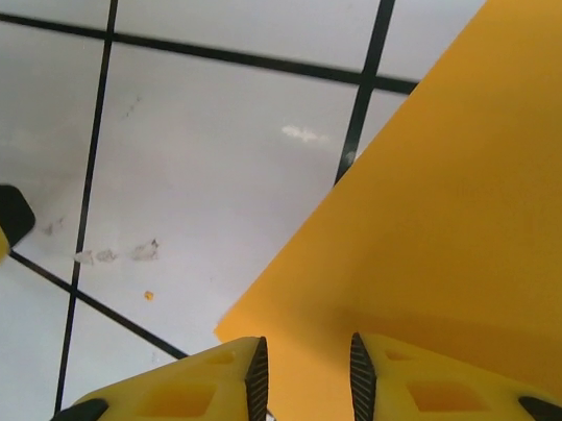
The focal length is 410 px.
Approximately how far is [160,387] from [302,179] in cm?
6.4

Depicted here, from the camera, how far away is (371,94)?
0.10 m

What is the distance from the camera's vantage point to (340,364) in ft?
0.38

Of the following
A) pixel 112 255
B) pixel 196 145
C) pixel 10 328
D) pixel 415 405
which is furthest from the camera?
pixel 10 328

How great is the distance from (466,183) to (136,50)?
0.382 feet

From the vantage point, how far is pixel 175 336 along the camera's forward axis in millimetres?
145

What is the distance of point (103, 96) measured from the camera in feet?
0.50

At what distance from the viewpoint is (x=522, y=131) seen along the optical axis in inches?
3.45

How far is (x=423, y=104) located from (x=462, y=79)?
0.01 meters

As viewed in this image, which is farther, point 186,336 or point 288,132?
point 186,336

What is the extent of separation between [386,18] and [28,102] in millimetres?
152

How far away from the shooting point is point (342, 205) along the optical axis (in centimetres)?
11.0

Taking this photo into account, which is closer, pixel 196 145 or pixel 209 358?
pixel 209 358

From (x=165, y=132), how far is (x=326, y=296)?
7.6 centimetres

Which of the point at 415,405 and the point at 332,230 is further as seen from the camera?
the point at 332,230

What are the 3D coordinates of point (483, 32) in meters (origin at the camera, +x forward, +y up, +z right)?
(0.090, 0.040, 0.046)

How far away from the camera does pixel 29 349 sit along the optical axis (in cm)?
19.0

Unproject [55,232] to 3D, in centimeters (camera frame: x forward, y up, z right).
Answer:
(17.4, -0.9, -9.3)

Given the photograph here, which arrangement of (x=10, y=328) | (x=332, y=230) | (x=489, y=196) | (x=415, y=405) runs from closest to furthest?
(x=415, y=405), (x=489, y=196), (x=332, y=230), (x=10, y=328)

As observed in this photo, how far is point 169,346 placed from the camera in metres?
0.15

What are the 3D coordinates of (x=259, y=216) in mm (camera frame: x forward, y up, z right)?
(124, -2, -6)

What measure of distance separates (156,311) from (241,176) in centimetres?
6.0

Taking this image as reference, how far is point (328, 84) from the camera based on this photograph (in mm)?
109
